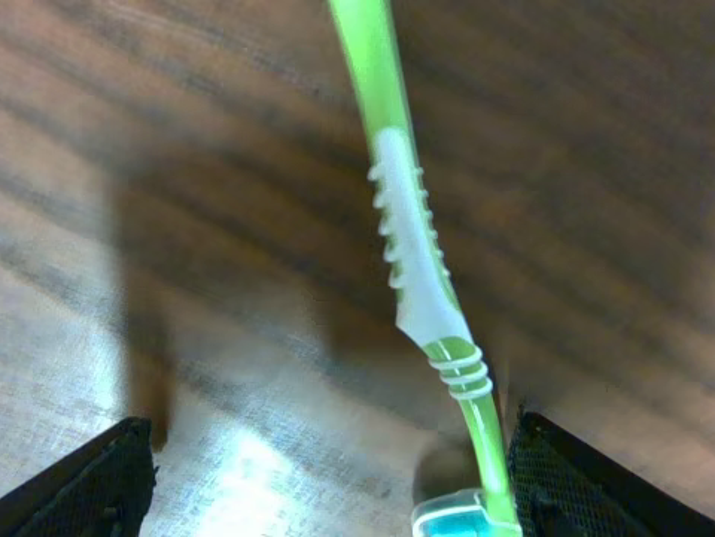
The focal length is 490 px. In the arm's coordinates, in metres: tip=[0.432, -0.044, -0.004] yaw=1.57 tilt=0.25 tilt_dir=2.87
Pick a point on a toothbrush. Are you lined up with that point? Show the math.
Toothbrush: pixel (423, 321)
Going straight down, the gripper lands at: (316, 428)
Error right in the picture ≈ 0.020 m
Error up in the picture ≈ 0.024 m
Picture right, in the arm's axes = (cos(yaw), sin(yaw)) = (cos(1.57), sin(1.57)) = (0.001, 1.000)
Picture up, in the arm's axes = (-sin(yaw), cos(yaw)) = (-1.000, 0.001)
Move = error right × picture right + error up × picture up = 0.020 × (0.001, 1.000) + 0.024 × (-1.000, 0.001) = (-0.024, 0.020) m
Goal = tip + move = (0.432, -0.044) + (-0.024, 0.020) = (0.408, -0.024) m
Length of the move = √((-0.024)² + 0.020²) = 0.031 m
Lined up (within 0.02 m)? 0.031 ≥ 0.02, so no
